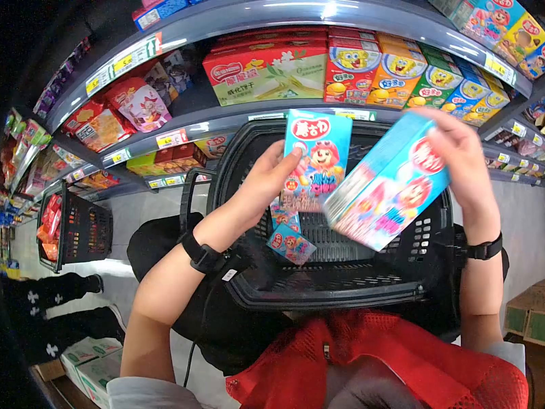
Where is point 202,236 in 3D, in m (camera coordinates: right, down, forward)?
(-0.087, 0.037, 0.245)

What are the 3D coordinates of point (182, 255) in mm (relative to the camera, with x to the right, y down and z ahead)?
(-114, 59, 238)

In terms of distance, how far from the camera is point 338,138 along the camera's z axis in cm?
25.8

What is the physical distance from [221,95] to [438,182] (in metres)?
0.435

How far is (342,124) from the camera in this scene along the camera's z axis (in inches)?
9.99

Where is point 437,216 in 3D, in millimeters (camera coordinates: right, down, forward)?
(360, 20, 357)

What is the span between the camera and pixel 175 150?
63.0 cm

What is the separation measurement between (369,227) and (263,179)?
0.131 m

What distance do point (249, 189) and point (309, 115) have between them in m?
0.120

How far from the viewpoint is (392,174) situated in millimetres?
157

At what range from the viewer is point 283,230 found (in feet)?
2.062

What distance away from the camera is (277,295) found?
1.167 ft

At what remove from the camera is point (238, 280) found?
0.389 m

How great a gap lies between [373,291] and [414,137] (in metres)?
0.307

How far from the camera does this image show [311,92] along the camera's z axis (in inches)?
15.64

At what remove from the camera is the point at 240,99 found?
0.424 meters
